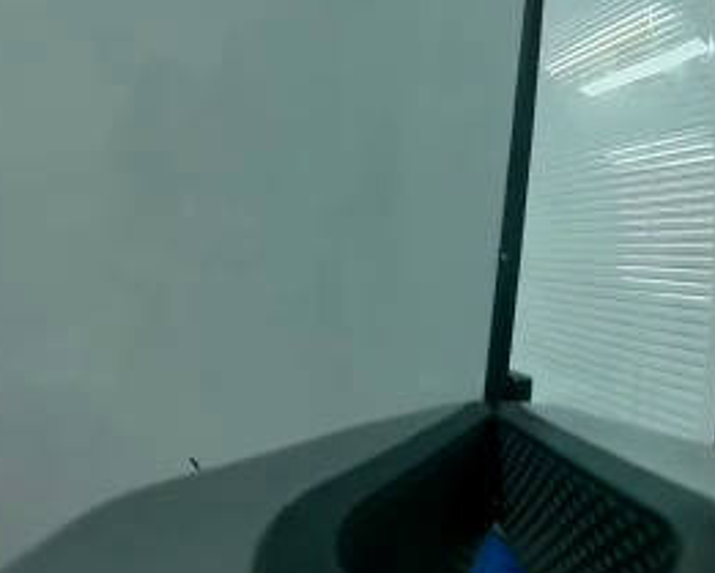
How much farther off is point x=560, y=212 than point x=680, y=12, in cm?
Roughly 33.8 centimetres.
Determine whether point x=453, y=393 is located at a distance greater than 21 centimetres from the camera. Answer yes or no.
yes
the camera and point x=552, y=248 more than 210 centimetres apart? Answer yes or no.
no
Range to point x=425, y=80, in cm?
Roughly 26.5 centimetres from the viewpoint.
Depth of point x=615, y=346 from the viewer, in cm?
Close to 71.3 centimetres.
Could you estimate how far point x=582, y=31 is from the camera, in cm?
Approximately 76.5 centimetres.
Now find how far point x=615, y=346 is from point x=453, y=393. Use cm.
My estimate is 58.7 centimetres.
